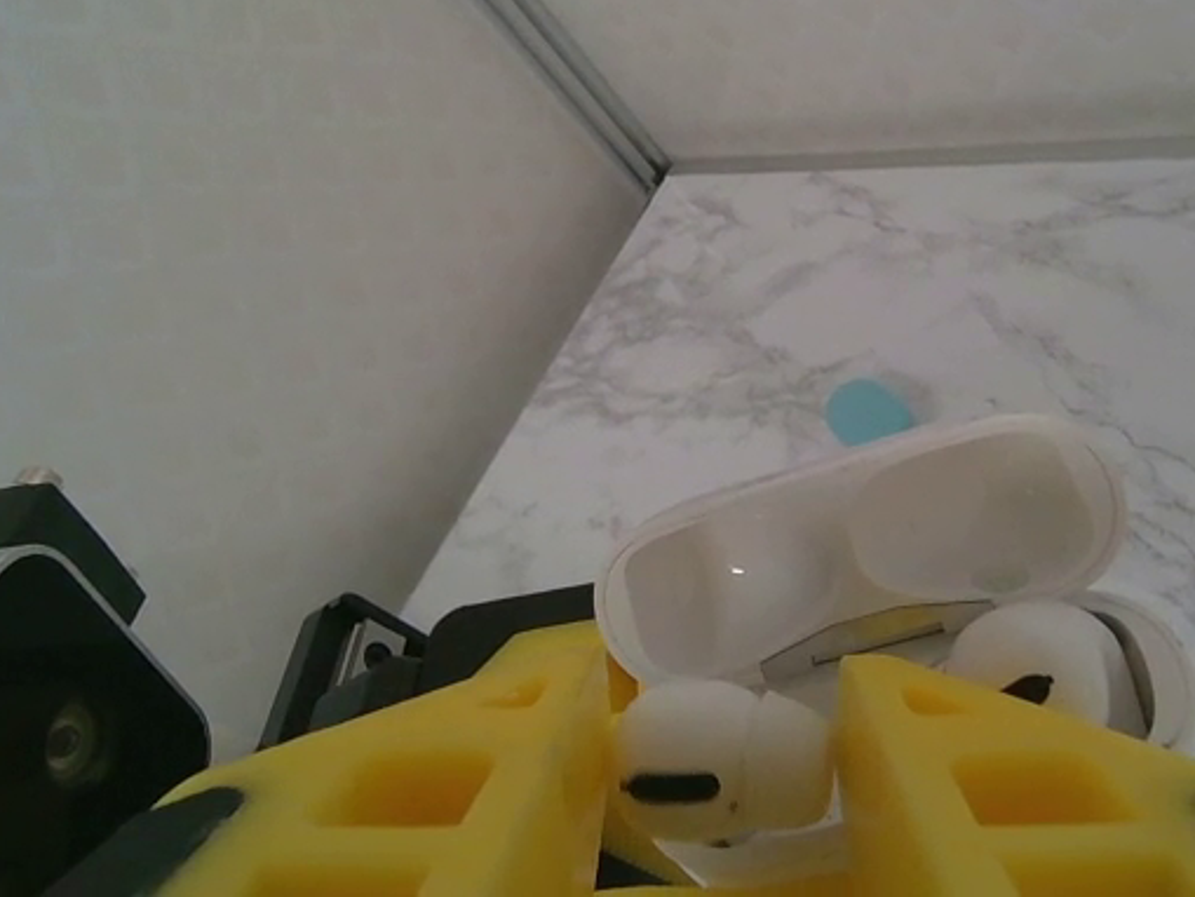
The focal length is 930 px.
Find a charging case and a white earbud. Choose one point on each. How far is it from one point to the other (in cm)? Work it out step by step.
Charging case: at (879, 545), depth ≈ 10.2 cm
White earbud: at (1045, 651), depth ≈ 8.7 cm
Difference across the image ≈ 1.5 cm
Depth difference = 10.2 - 8.7 = 1.5 cm
Straight-line distance = √(difference across the image² + depth difference²) = √(1.5² + 1.5²) = 2.1 cm
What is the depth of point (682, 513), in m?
0.108
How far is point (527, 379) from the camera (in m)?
0.856
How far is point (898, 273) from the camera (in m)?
0.636
